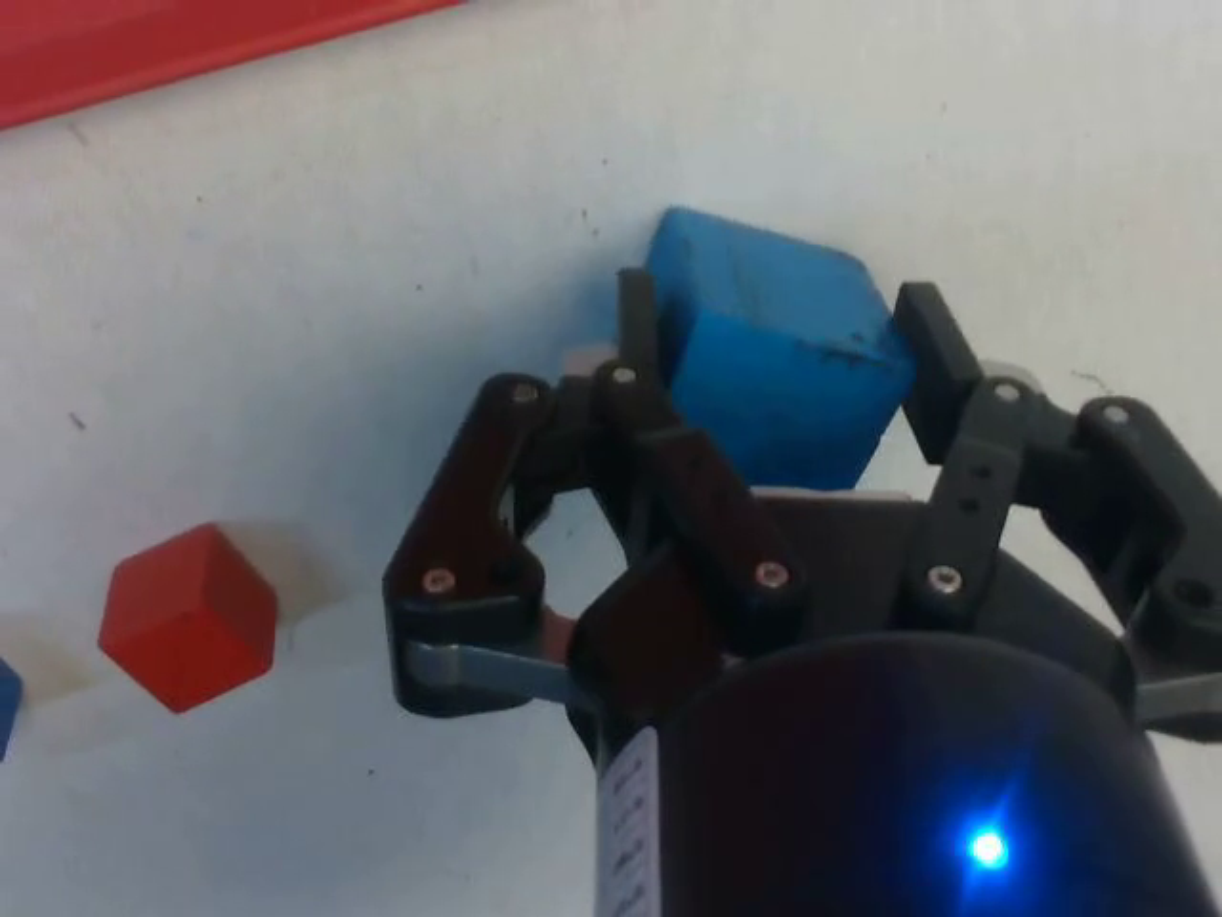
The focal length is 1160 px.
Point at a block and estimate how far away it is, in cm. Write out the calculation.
Pixel: (188, 625)
Edge pixels: (111, 656), (264, 583)
Apparent size = √((264 - 111)² + (656 - 583)²) = 170 px
Physical size ≈ 4.1 cm
Distance = focal length × physical size / apparent size = 1160 × 4.1 / 170 = 28.0 cm
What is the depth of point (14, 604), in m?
0.30
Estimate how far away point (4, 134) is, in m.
0.23
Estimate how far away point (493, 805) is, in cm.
38.5
